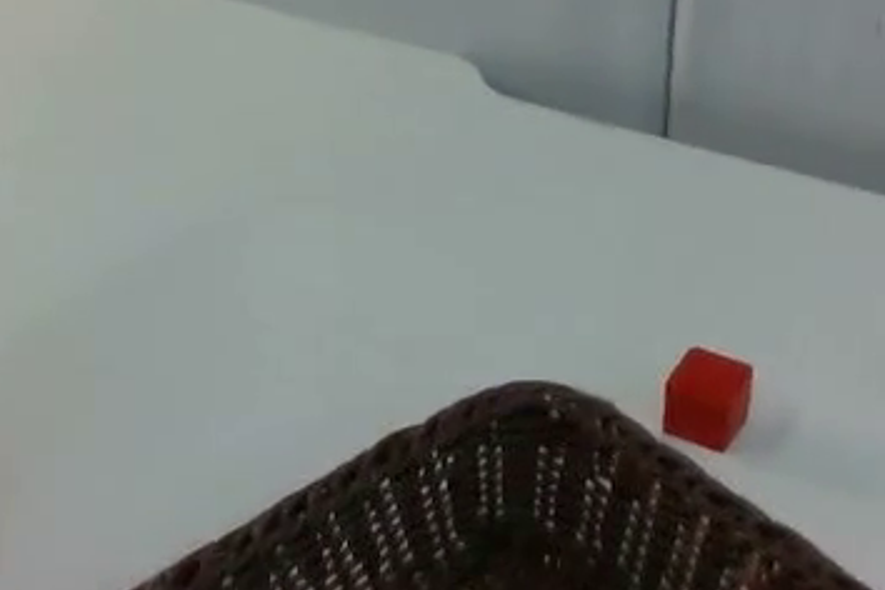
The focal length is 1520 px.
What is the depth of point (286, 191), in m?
0.853
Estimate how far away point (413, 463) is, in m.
0.579
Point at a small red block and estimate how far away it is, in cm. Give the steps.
Location: (708, 386)
Edge pixels: (665, 384), (746, 411)
Apparent size = √((746 − 665)² + (411 − 384)²) = 85 px
Physical size ≈ 3.6 cm
Depth = focal length × physical size / apparent size = 1520 × 3.6 / 85 = 64.4 cm
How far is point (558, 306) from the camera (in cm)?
75.1
